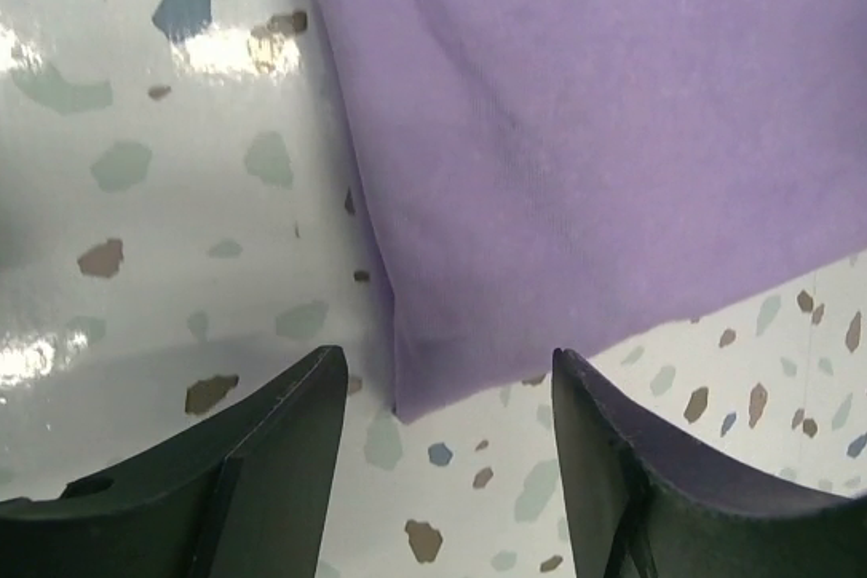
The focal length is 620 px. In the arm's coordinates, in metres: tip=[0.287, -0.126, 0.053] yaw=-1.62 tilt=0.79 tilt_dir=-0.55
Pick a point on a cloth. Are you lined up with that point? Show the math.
Cloth: at (633, 88)
Going straight down, the gripper lands at: (392, 320)
Offset right in the picture ~ 0.088 m
Offset up in the picture ~ 0.071 m
Picture right, in the arm's axes = (cos(yaw), sin(yaw)) = (cos(-1.62), sin(-1.62)) = (-0.049, -0.999)
Picture up, in the arm's axes = (-sin(yaw), cos(yaw)) = (0.999, -0.049)
Move = offset right * picture right + offset up * picture up = 0.088 * (-0.049, -0.999) + 0.071 * (0.999, -0.049) = (0.067, -0.091) m
Target = tip + move = (0.287, -0.126) + (0.067, -0.091) = (0.354, -0.217) m
Distance to move = sqrt(0.067**2 + (-0.091)**2) = 0.113 m
Lined up (within 0.02 m)? 0.113 >= 0.02, so no
